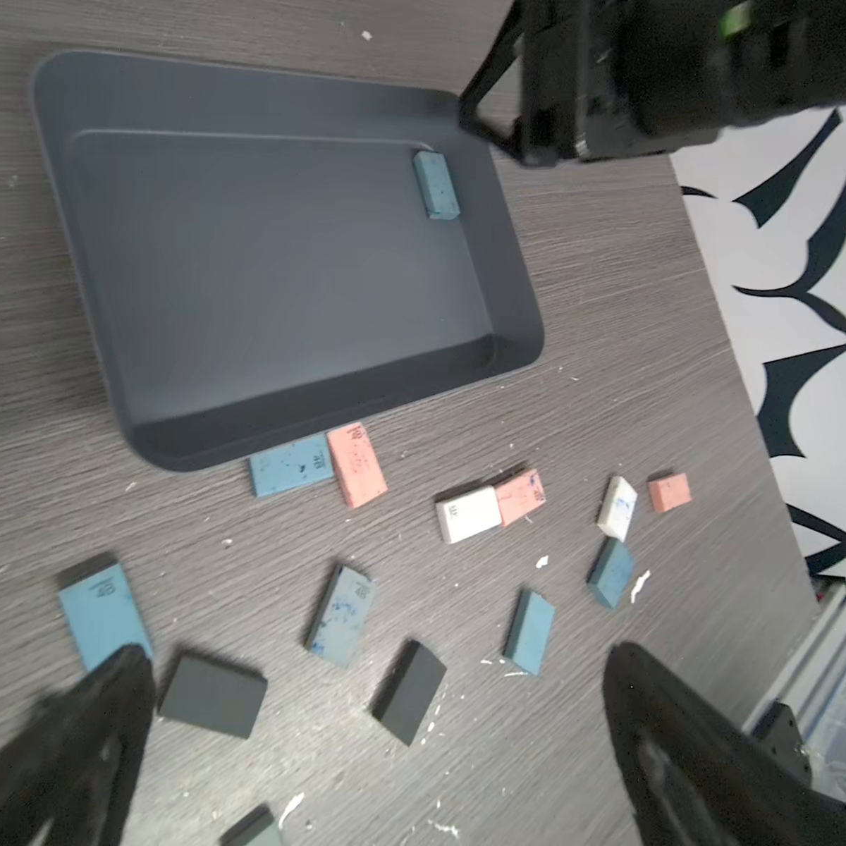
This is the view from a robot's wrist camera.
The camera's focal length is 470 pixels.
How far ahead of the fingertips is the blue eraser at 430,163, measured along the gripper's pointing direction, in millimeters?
322 millimeters

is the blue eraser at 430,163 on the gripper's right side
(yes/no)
Yes

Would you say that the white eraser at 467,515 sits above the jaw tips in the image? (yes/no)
Yes

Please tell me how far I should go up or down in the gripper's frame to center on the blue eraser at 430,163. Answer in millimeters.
Up 81 millimeters

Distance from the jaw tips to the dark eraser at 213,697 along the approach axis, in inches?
3.0 inches

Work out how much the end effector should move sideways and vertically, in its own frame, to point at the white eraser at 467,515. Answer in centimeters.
Right 6.5 centimeters, then down 11.3 centimeters

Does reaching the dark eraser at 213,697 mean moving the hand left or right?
Left

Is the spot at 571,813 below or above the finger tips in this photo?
Below

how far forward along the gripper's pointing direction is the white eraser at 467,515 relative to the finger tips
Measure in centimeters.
18.6 centimeters

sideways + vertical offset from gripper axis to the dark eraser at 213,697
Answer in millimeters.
Left 72 millimeters, then down 124 millimeters

